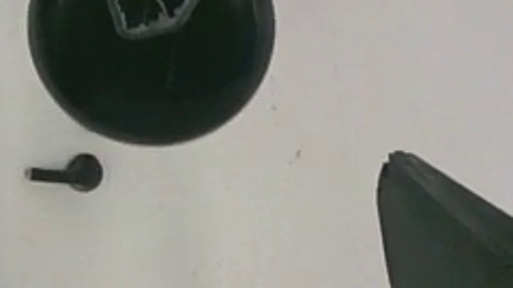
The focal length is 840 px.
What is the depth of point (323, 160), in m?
0.453
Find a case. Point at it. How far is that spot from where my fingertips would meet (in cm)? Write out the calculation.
Where the fingertips would meet: pixel (186, 169), depth: about 14.9 cm
Case: pixel (187, 76), depth: about 16.4 cm
Ahead = object depth - fingertip depth = 16.4 - 14.9 = 1.5 cm
Right of the fingertips: about 0.0 cm
Down from the fingertips: about -1.6 cm
Distance = sqrt(ahead^2 + right^2 + down^2) = sqrt(1.5^2 + 0.0^2 + (-1.6)^2) = 2.2 cm
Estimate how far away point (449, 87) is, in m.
0.528
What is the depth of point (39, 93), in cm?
36.3
